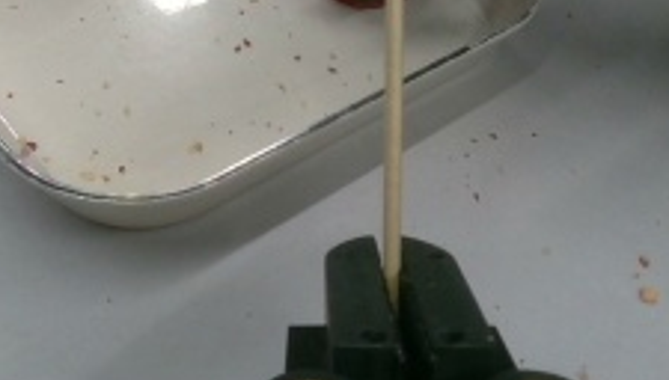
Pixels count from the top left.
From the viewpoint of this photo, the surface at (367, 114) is 150 millimeters away.
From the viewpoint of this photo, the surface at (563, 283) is 144 millimeters away.
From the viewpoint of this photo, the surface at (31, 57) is 158 millimeters away.
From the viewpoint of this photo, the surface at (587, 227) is 156 millimeters away.
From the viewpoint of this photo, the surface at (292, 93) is 164 millimeters away.
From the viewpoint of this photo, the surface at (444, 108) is 174 millimeters away.
